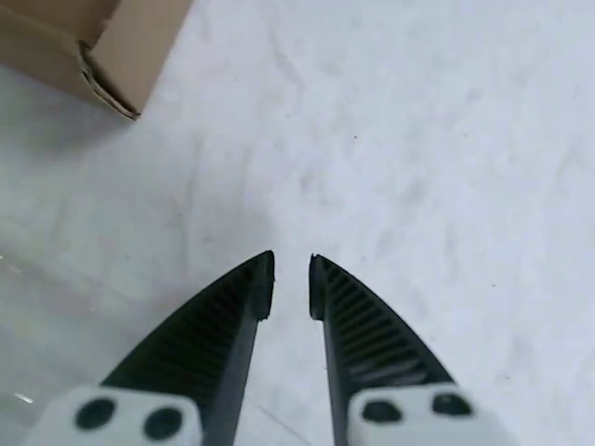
Please report the distance between the lens and point (391, 19). It's about 18.5 centimeters away.
camera to point (337, 288) distance pls Close to 12.1 centimeters.
depth from camera for point (314, 235) I'd say 17.0 centimeters.
Checking: how far is point (337, 288) from point (549, 138)? 13.3 centimeters
In this image, is point (407, 195) over 25 centimeters away from the camera? Reply YES or NO. NO
i need the depth for point (115, 86) Looks like 13.2 centimeters.
Say the depth of point (259, 305). About 12.5 centimeters from the camera.
Depth estimate for point (549, 138), please. Estimated at 18.8 centimeters.
